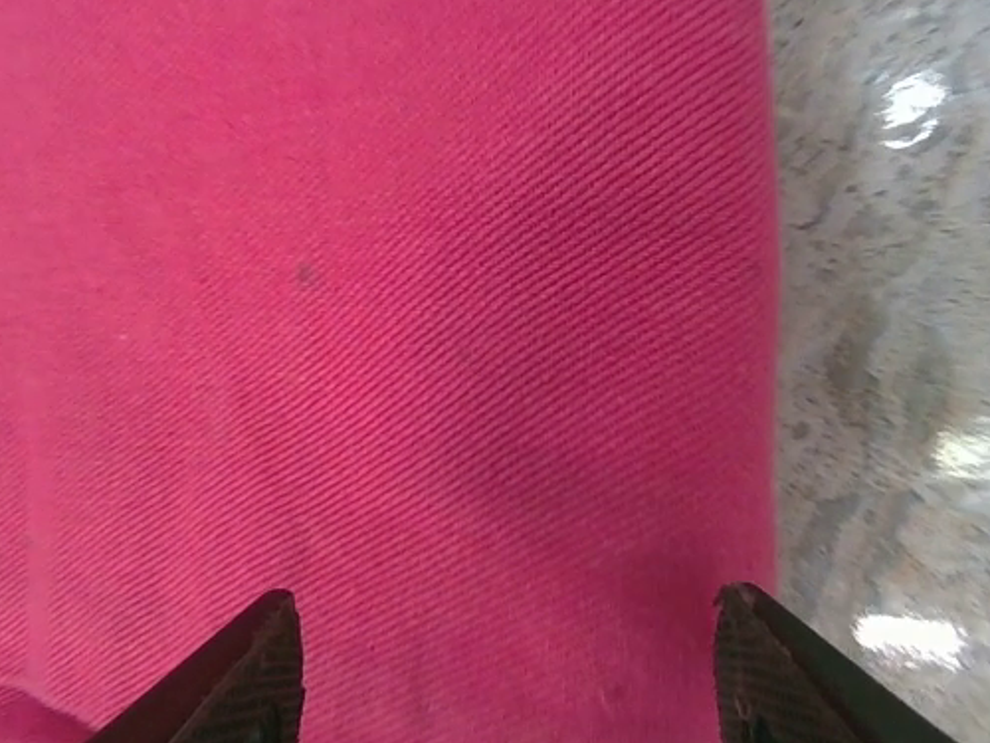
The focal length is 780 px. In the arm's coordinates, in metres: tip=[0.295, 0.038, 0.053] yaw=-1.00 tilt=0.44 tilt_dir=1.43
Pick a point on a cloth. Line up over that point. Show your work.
Cloth: at (315, 212)
Spot straight below the gripper: (552, 564)
Offset right in the image ≈ -0.040 m
Offset up in the image ≈ 0.051 m
Image right, in the arm's axes = (cos(yaw), sin(yaw)) = (cos(-1.00), sin(-1.00)) = (0.540, -0.841)
Image up, in the arm's axes = (-sin(yaw), cos(yaw)) = (0.841, 0.540)
Move = offset right · image right + offset up · image up = -0.040 · (0.540, -0.841) + 0.051 · (0.841, 0.540) = (0.021, 0.061) m
Goal = tip + move = (0.295, 0.038) + (0.021, 0.061) = (0.316, 0.099) m
Length of the move = √(0.021² + 0.061²) = 0.065 m
Lined up before the move (within 0.02 m)? 0.065 ≥ 0.02, so no
